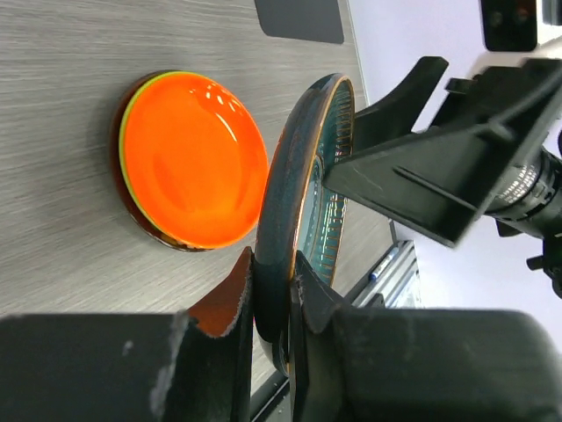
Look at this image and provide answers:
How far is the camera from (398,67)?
26.42 inches

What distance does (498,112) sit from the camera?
0.535 ft

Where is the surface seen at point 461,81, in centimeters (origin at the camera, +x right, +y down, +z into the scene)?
(11.9, -8.7, 22.6)

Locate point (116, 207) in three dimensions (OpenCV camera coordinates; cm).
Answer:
(-12.9, -0.4, 26.7)

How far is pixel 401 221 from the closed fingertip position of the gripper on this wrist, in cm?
7.4

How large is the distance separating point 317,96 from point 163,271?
0.742 feet

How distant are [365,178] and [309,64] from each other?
0.38m

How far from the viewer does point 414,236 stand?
77.5 cm

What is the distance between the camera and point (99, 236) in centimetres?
25.6

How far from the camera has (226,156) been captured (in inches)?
13.34

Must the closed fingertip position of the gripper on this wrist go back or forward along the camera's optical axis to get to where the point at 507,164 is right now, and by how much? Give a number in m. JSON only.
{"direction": "forward", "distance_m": 0.019}

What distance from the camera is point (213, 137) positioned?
32.8 centimetres

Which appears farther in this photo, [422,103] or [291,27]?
[291,27]

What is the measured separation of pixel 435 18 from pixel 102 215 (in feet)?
2.11

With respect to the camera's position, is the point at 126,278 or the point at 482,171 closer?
the point at 482,171

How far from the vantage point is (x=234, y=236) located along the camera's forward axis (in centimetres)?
31.8

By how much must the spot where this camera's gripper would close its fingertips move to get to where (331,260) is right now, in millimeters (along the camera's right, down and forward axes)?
(36, 13, 77)

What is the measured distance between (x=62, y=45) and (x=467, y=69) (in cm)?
62.2

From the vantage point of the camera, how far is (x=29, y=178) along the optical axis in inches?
8.78

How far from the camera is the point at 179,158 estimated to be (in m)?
0.30

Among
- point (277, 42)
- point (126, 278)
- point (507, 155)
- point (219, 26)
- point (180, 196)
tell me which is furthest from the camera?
point (277, 42)

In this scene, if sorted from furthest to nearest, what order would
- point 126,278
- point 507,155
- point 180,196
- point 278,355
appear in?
point 180,196 → point 126,278 → point 507,155 → point 278,355

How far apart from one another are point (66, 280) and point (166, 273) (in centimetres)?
7.9

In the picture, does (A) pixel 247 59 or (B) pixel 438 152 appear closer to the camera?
(B) pixel 438 152

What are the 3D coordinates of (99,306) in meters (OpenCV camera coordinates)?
(-0.135, 0.069, 0.253)

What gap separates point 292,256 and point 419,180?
101 millimetres

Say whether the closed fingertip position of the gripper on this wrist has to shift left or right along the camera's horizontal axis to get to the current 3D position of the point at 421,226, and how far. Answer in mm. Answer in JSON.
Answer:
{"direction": "right", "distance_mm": 77}
